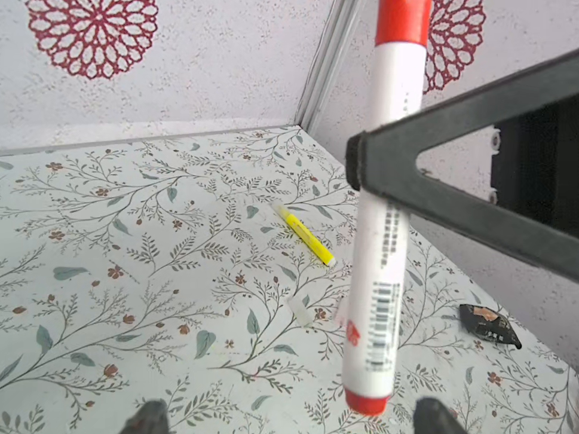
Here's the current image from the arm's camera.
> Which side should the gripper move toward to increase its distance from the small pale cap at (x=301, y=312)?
left
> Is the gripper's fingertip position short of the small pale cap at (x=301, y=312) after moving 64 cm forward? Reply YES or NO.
NO
